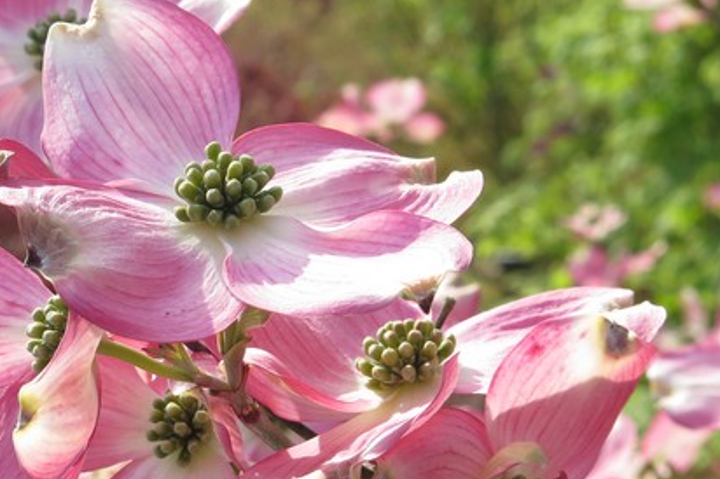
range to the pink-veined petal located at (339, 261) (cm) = 37
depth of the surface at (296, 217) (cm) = 39
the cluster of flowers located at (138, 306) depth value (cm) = 36
